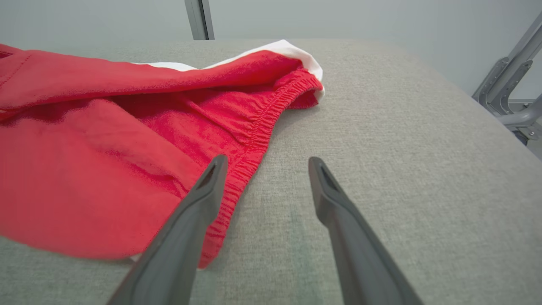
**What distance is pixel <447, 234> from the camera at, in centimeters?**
12.8 centimeters

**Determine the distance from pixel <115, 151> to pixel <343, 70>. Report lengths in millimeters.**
256 millimeters

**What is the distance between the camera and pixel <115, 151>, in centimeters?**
14.9 centimeters

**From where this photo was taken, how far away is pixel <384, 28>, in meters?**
0.611 meters

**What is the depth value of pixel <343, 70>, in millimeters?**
262 millimeters

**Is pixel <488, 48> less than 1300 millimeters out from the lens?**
yes

